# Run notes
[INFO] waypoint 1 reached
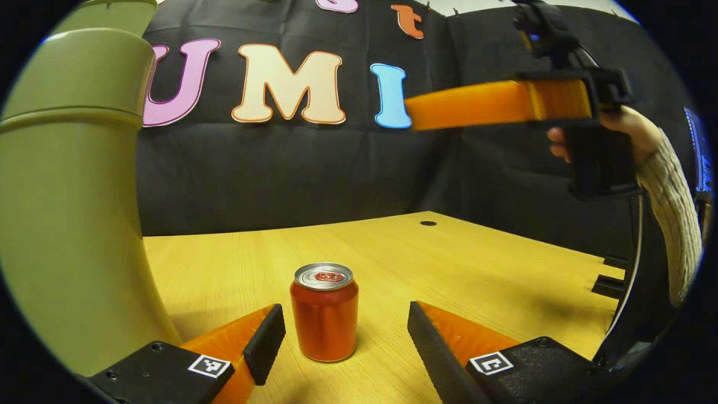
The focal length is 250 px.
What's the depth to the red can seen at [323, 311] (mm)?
154

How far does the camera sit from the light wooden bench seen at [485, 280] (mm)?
367

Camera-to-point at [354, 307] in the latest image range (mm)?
171

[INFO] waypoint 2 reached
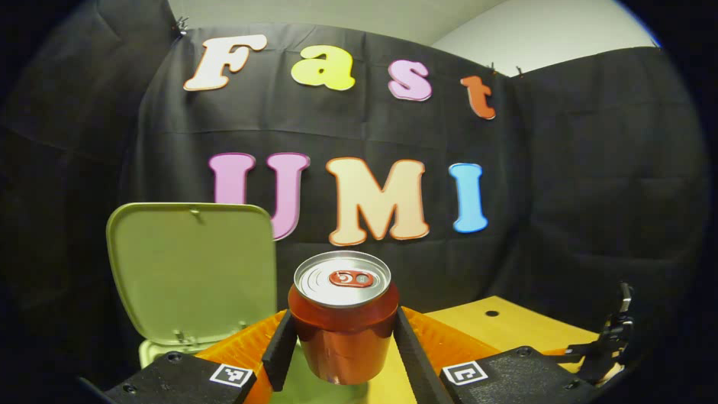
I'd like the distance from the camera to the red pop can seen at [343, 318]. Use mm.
97

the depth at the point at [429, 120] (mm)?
830

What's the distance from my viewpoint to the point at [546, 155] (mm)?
810

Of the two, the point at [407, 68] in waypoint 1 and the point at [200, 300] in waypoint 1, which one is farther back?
point at [407, 68] in waypoint 1

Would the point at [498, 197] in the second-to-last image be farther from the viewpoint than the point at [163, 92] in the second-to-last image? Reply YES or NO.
YES

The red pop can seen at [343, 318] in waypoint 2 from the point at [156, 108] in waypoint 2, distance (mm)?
915

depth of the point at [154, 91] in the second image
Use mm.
550

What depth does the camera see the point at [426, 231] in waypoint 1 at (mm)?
675

